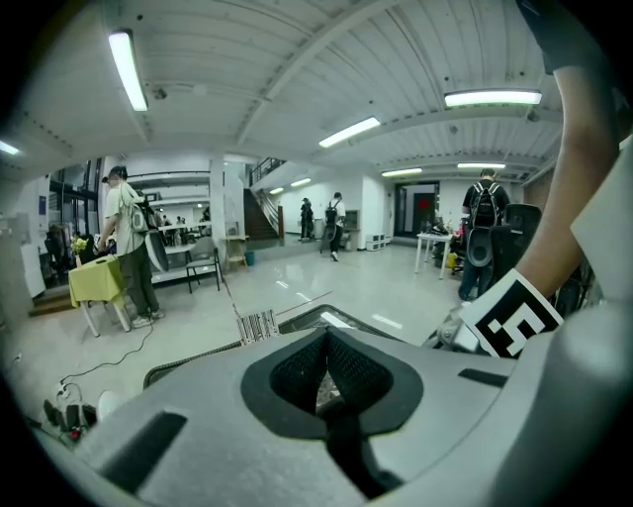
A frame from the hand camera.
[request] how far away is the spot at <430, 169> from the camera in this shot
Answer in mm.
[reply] 3635 millimeters
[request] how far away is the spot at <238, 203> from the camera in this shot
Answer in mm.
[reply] 4519 millimeters
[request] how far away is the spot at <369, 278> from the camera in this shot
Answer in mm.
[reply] 2463 millimeters
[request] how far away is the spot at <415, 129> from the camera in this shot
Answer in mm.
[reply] 2122 millimeters
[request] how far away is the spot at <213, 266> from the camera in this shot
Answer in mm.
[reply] 2484 millimeters
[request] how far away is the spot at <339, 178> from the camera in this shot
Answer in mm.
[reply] 4529 millimeters
